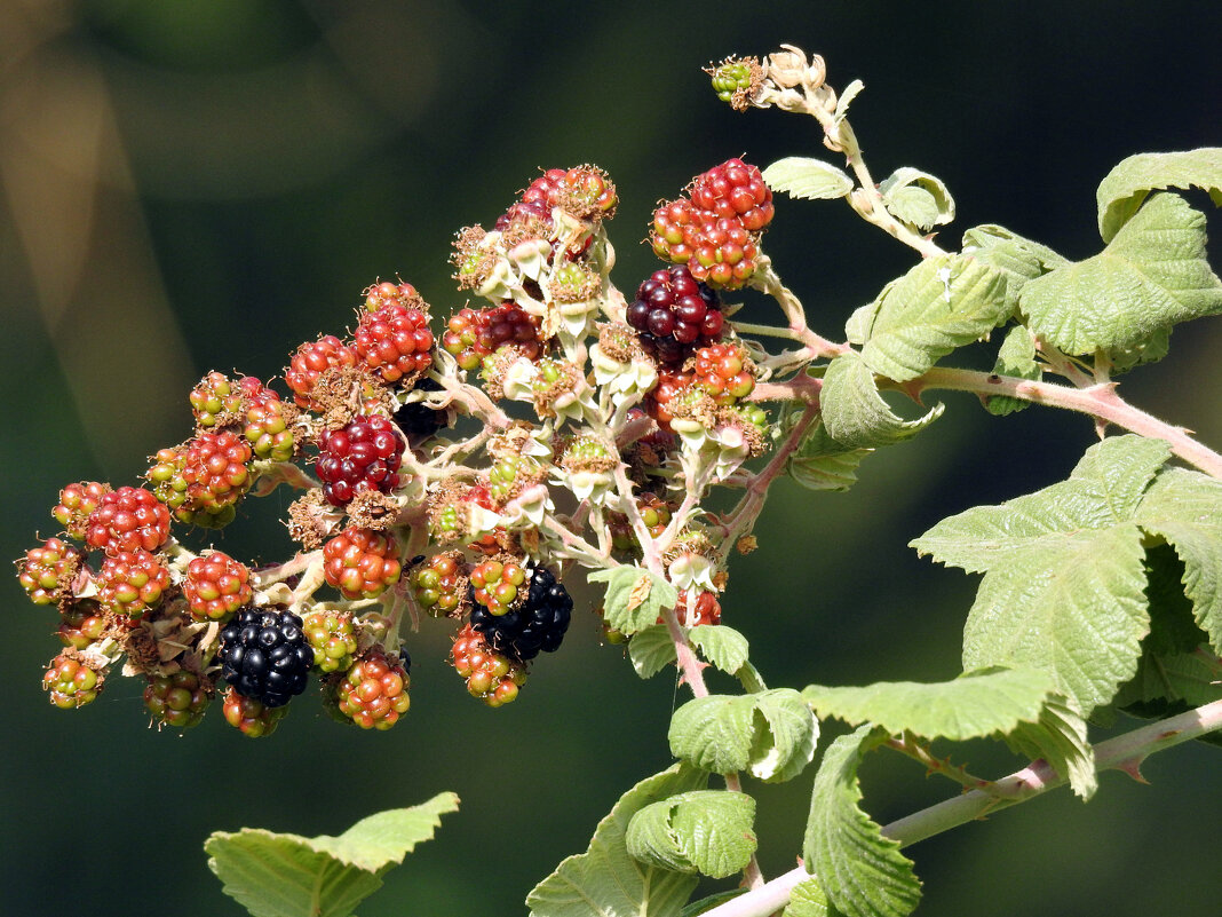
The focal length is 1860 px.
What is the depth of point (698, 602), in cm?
31.2
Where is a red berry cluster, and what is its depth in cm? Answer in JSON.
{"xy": [716, 223], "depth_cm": 30.1}
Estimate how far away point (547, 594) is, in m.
0.303
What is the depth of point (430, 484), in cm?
30.4
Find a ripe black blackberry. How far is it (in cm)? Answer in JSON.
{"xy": [528, 621], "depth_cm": 30.2}
